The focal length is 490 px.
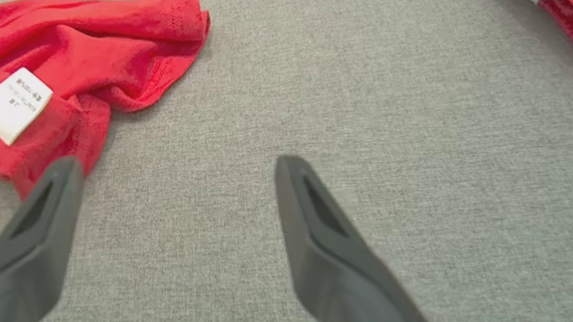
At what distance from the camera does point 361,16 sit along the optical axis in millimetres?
331

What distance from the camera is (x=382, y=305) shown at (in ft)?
0.265

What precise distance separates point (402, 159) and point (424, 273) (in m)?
0.057

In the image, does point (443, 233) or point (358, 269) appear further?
point (443, 233)

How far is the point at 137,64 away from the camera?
279mm

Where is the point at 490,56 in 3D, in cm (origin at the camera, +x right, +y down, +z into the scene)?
(10.8, -5.8, 29.8)

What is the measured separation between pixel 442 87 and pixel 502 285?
109 millimetres

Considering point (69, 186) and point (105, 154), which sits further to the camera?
point (105, 154)

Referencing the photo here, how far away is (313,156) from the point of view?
0.253m

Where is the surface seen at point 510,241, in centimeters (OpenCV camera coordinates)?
(8.8, 3.2, 22.7)

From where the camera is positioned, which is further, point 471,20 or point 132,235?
point 471,20

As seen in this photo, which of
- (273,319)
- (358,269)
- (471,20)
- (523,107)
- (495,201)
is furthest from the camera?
(471,20)

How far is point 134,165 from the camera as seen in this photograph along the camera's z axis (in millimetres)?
252

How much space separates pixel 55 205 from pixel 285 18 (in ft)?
0.903

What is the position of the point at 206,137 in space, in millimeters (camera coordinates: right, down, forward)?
(-43, -13, 264)

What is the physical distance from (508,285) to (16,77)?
0.737 feet

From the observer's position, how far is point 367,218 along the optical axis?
9.15 inches

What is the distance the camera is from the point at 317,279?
9.1 cm

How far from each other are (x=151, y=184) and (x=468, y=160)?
0.150m

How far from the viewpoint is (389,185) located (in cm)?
24.2

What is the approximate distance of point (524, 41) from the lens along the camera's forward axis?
12.03 inches

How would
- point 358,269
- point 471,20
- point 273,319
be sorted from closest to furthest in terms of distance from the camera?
point 358,269, point 273,319, point 471,20

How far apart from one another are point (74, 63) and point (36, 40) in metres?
0.043
